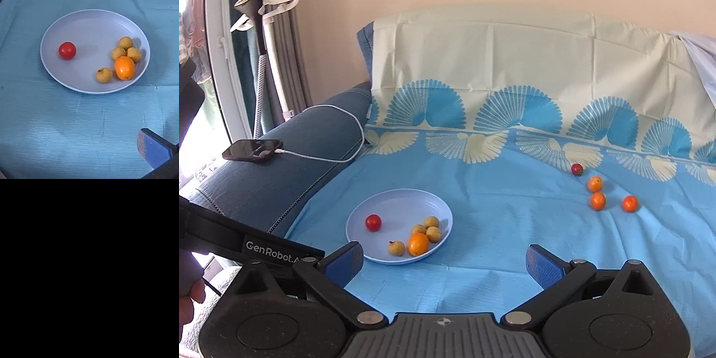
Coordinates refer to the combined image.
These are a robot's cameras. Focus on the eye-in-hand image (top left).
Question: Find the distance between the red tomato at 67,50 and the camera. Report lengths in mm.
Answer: That's 370 millimetres.

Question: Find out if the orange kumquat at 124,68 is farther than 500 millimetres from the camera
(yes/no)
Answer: No.

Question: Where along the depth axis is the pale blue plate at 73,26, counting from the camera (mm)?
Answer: About 415 millimetres from the camera.

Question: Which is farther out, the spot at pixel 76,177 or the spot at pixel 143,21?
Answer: The spot at pixel 143,21 lies farther out.

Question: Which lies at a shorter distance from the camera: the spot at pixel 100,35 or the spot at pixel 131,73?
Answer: Going with the spot at pixel 131,73.

